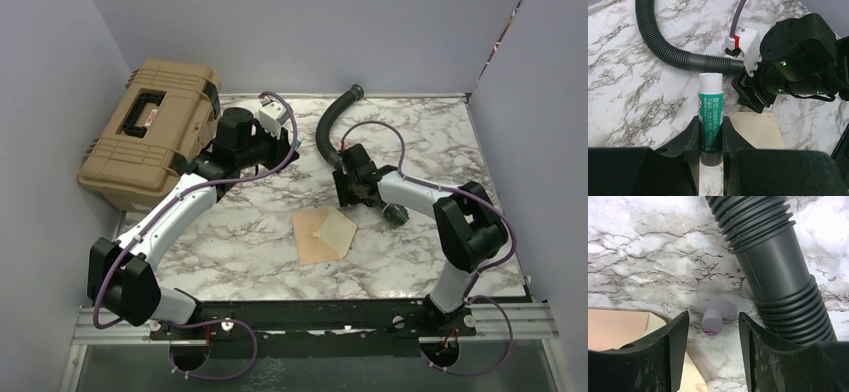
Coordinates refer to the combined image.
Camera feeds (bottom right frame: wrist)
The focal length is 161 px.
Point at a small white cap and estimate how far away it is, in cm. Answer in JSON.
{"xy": [712, 322], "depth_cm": 14.4}
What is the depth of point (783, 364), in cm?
5.0
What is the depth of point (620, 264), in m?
0.147
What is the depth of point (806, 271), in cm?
10.4
